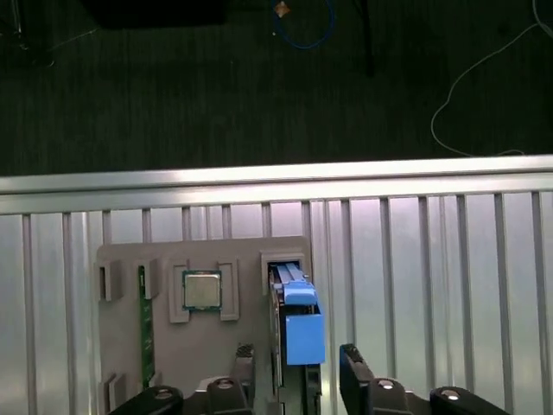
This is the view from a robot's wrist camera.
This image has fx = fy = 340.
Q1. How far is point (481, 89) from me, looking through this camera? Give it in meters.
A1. Roughly 1.185 m.

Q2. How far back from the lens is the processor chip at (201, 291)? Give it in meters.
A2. Roughly 0.317 m.

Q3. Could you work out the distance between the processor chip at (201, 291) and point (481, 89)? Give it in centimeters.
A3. Roughly 127.5 cm.

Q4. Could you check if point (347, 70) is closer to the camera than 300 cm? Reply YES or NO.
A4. YES.

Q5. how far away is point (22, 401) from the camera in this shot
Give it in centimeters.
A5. Roughly 33.0 cm.

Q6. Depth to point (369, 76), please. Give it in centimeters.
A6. Roughly 116.3 cm.

